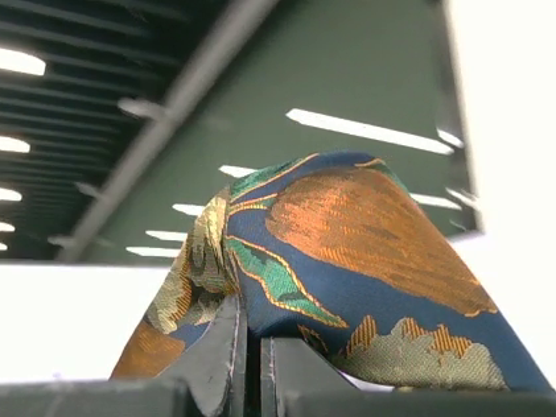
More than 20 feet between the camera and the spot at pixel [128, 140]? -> No
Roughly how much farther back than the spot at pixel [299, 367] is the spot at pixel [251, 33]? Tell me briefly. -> My estimate is 6.5 feet.
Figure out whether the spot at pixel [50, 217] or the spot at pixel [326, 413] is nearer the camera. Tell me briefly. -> Looks like the spot at pixel [326, 413].
